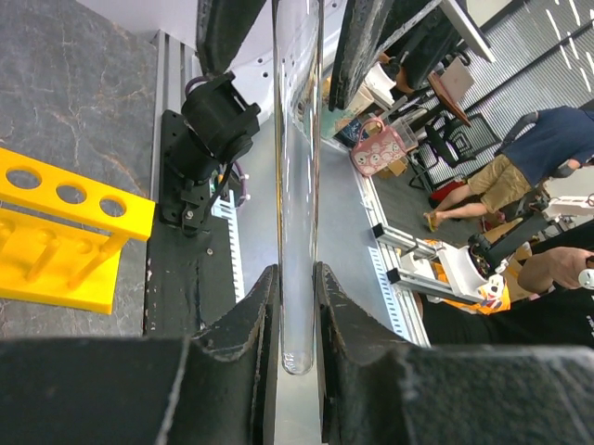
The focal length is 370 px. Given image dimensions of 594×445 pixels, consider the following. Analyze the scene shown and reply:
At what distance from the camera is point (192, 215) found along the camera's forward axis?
0.465 m

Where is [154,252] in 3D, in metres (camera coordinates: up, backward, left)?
(-0.033, -0.416, 0.170)

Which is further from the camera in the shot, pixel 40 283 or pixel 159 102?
pixel 159 102

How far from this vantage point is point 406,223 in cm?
316.6

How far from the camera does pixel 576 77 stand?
3.415 m

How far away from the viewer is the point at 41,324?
307 mm

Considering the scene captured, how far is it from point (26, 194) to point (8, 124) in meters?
0.171

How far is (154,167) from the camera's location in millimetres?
482

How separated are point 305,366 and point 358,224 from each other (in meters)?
0.675

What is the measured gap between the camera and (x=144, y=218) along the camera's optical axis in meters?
0.321

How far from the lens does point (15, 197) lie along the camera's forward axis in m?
0.257

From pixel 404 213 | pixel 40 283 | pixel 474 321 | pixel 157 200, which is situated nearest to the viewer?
pixel 40 283

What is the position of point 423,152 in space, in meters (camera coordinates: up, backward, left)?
(0.820, -4.167, -1.392)

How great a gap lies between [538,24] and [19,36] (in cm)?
438.9

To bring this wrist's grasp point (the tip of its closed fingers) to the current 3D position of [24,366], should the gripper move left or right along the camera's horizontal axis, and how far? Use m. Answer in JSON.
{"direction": "left", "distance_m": 0.023}

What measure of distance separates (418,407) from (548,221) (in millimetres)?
986

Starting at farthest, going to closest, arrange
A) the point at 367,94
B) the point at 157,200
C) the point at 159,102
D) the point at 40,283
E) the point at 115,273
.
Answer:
the point at 367,94
the point at 159,102
the point at 157,200
the point at 115,273
the point at 40,283

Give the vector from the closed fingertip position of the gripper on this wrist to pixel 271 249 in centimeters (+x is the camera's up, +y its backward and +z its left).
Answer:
(-2.1, -40.8, 4.5)

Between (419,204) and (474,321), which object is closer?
(474,321)

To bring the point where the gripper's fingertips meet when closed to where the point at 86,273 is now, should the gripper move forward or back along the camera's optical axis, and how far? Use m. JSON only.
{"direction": "forward", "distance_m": 0.165}

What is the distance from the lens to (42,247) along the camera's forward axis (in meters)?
0.324

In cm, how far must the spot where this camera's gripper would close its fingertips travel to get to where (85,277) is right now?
25.2

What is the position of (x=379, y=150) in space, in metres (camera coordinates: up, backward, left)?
(0.181, -0.897, -0.189)

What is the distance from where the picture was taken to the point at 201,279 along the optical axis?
1.442 ft

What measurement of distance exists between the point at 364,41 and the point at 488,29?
179.90 inches

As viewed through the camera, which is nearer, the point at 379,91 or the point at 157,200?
the point at 157,200

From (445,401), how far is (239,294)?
45.5cm
